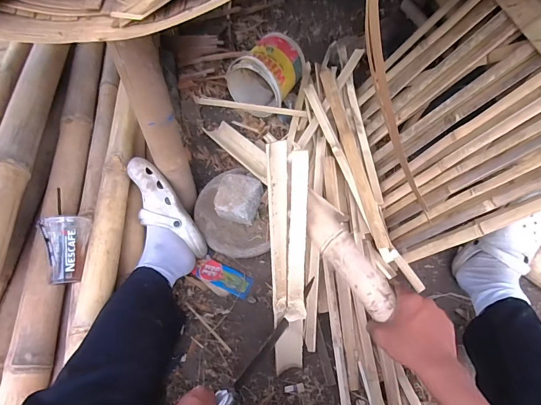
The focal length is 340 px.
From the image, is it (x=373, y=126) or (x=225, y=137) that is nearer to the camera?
(x=373, y=126)

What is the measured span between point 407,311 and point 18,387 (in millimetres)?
633

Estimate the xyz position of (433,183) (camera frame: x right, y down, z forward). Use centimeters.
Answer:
(34.8, -4.0, 73.3)

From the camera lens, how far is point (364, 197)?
2.649 ft

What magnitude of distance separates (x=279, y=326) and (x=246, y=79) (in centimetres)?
78.3

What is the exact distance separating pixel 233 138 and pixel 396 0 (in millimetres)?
880

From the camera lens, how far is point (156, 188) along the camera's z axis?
2.491 feet

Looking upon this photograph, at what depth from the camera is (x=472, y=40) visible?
2.308ft

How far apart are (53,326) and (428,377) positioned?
0.65 m

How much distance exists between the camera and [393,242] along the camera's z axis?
80.6cm

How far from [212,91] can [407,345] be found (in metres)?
0.98

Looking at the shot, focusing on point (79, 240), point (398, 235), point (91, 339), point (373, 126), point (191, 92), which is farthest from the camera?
point (191, 92)

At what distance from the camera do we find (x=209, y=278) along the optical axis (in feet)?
2.74

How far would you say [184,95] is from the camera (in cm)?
113.1

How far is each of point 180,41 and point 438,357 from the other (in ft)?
3.98

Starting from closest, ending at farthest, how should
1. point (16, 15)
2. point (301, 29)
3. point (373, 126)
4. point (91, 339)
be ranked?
point (16, 15), point (91, 339), point (373, 126), point (301, 29)

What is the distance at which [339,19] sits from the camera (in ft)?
4.28

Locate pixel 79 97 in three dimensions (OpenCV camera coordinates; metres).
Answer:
(-0.501, -0.274, 0.902)

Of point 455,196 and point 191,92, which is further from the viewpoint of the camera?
point 191,92

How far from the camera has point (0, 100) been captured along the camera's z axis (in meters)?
0.89

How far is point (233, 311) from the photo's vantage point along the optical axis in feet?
2.62

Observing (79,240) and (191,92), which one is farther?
(191,92)

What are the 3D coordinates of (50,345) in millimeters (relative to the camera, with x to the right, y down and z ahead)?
(-406, 265, 637)
